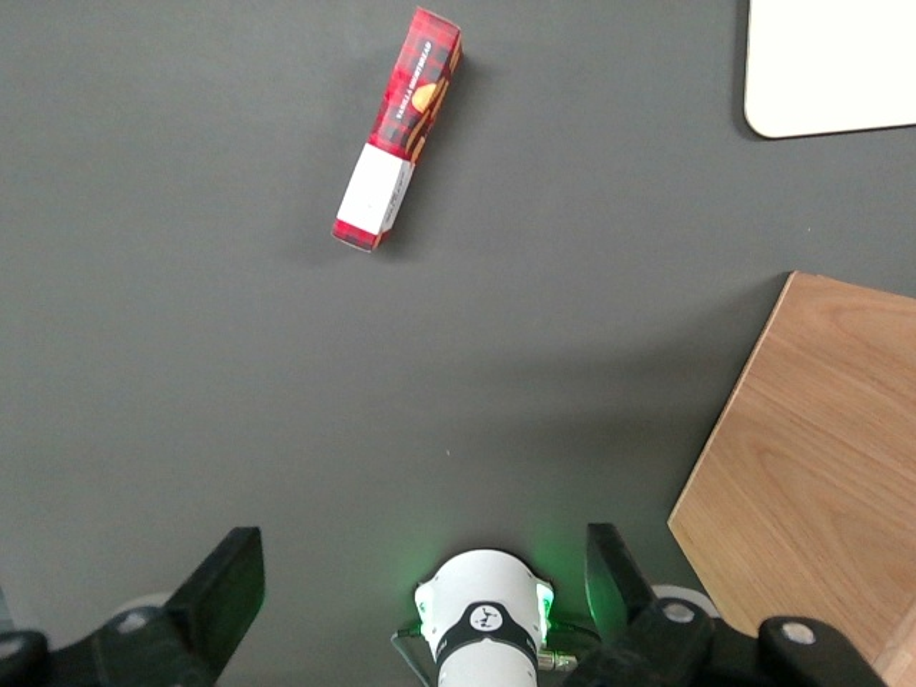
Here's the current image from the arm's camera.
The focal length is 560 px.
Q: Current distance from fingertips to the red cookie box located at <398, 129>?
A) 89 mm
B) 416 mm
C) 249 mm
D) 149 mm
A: B
